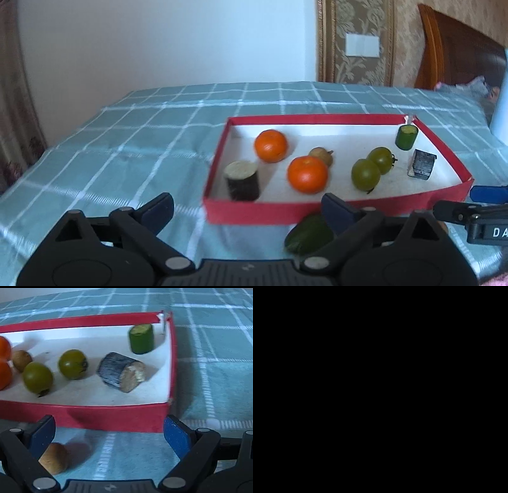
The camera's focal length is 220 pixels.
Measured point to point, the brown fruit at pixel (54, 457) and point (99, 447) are 4.3 centimeters apart.
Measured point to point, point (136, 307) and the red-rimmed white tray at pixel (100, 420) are 32.0 centimeters apart.
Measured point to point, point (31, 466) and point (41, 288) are 91.8 centimeters apart.
